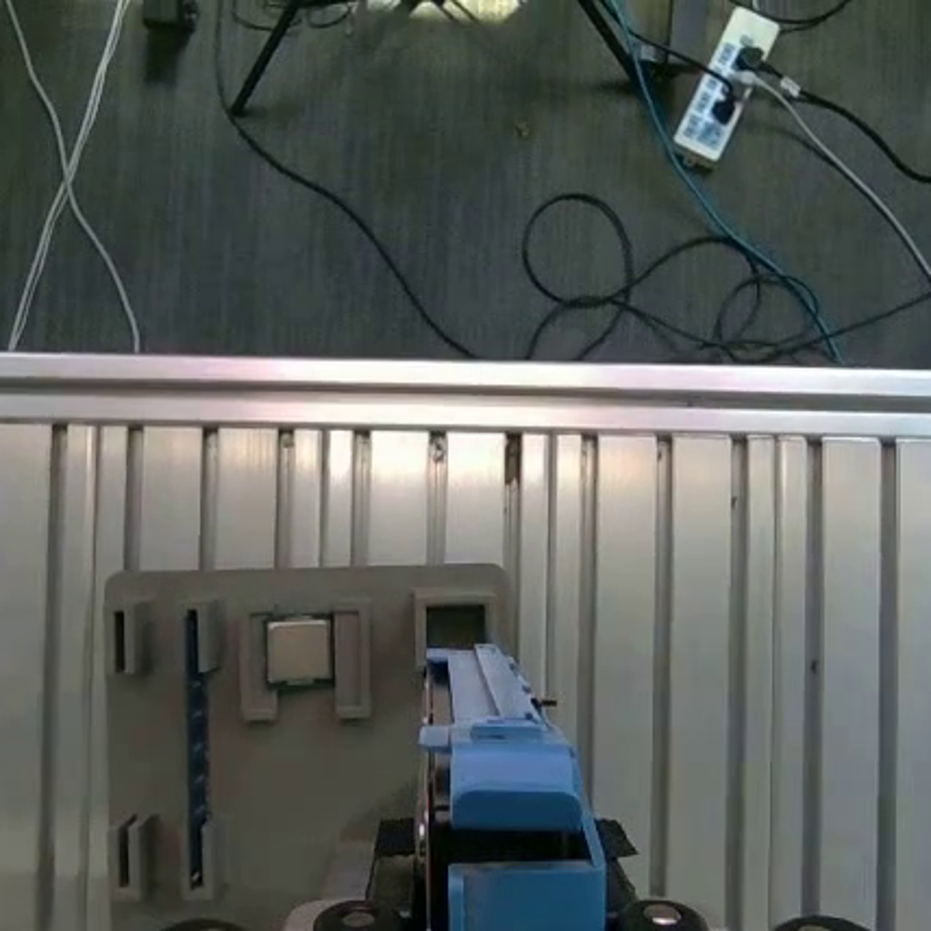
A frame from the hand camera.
[request] Width of the small chip please. [centimetres] Answer in JSON.
[reply] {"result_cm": 3}
[request] Which would the camera see as farther away: the disk or the small chip? Answer in JSON.
[reply] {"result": "small chip"}
[request] The slatted desk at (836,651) — depth in centimetres? Answer in JSON.
[reply] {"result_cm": 45}
[request] Checking: how far is the grey holder from my camera right now in centimetres? Answer in JSON.
[reply] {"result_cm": 44}
